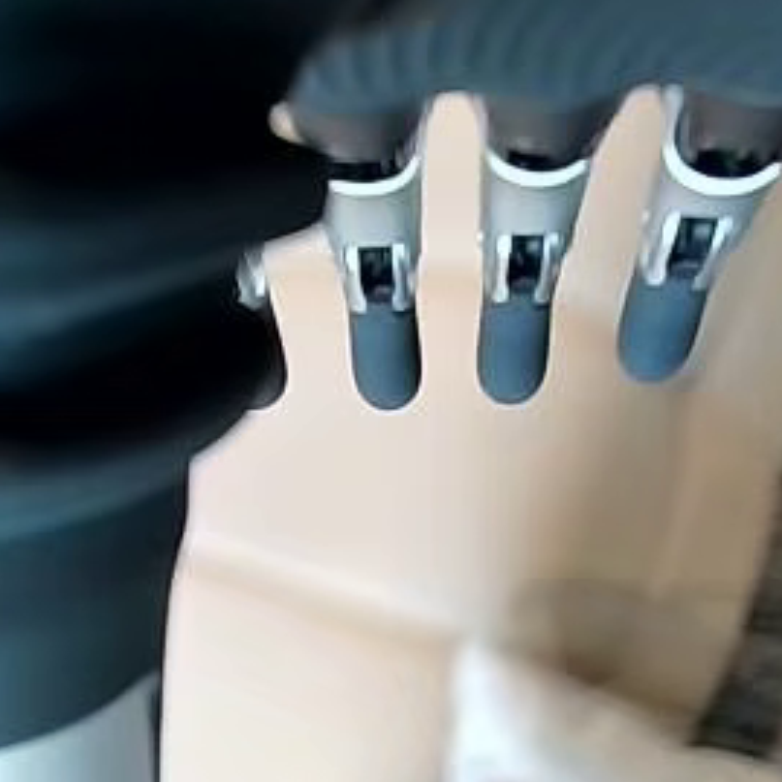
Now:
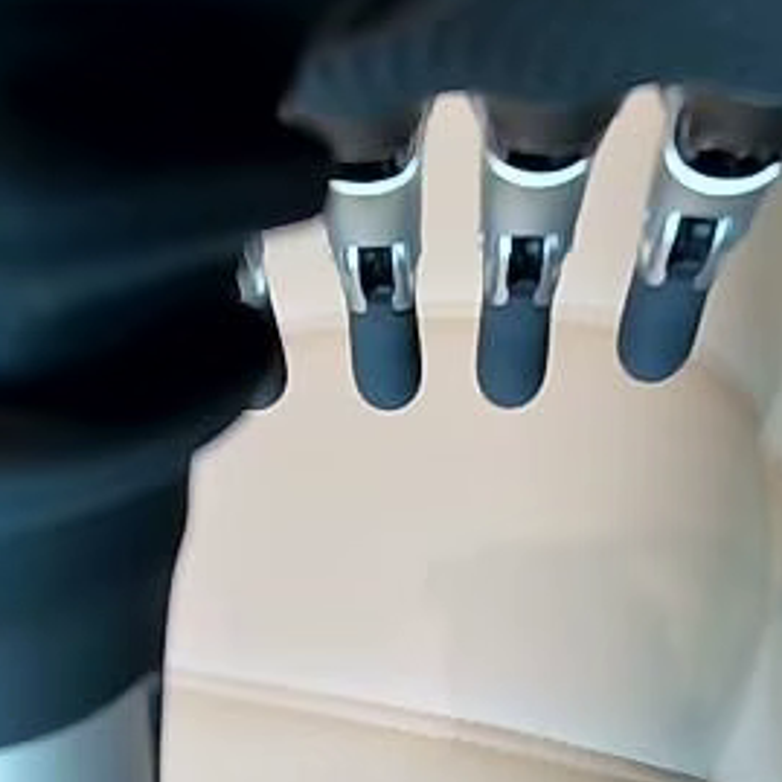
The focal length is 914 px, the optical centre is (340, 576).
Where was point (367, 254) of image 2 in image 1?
on the gripper
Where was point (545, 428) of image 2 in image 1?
hidden
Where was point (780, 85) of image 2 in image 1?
on the gripper
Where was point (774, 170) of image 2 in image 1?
on the gripper
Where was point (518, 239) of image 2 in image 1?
on the gripper
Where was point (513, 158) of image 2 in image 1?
on the gripper
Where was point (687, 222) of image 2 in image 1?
on the gripper
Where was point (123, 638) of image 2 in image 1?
on the gripper
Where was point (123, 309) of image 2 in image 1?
on the gripper
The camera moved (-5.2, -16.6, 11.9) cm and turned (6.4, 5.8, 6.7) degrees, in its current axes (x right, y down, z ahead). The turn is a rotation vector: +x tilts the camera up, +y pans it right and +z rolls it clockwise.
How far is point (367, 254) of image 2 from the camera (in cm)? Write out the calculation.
Same point in image 1: it moves with the camera, so can't triangulate
Estimated depth ≈ 14.1 cm
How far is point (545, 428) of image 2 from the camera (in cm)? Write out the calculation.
Same point in image 1: hidden, so can't triangulate
Estimated depth ≈ 37.8 cm
